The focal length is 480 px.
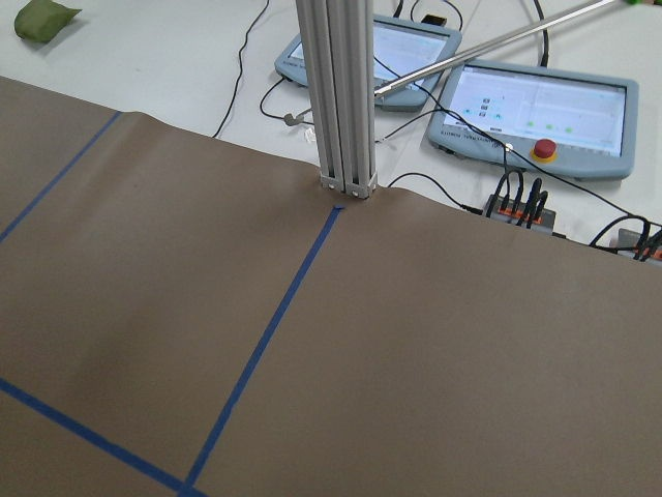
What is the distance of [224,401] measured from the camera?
522mm

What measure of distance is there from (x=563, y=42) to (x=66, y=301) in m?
0.837

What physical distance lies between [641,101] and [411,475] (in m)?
0.635

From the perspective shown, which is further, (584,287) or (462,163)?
(462,163)

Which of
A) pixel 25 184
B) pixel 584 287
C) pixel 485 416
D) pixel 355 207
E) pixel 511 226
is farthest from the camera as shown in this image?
pixel 25 184

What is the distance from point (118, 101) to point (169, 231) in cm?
38.6

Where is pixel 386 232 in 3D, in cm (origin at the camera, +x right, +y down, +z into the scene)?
(6.4, -1.7, 56.8)

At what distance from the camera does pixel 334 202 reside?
59.9cm

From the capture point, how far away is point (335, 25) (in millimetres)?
428

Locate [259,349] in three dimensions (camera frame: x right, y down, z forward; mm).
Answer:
(-83, 116, 540)

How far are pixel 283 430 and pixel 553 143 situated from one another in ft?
1.581

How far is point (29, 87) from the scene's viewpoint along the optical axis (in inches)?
32.15

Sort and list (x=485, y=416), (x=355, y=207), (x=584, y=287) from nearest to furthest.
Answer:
(x=485, y=416) → (x=584, y=287) → (x=355, y=207)

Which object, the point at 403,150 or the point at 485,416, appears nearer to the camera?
the point at 485,416

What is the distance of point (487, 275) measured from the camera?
0.522m

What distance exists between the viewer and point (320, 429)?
0.491 metres

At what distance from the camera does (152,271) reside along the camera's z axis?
2.008 ft

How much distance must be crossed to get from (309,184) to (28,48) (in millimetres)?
808

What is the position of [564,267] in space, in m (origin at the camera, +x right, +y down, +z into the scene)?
(0.247, 0.022, 0.509)

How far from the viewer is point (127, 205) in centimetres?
66.5

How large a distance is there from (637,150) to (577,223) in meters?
0.191

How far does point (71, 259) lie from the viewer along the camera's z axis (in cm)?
64.5

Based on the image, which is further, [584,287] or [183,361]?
[183,361]
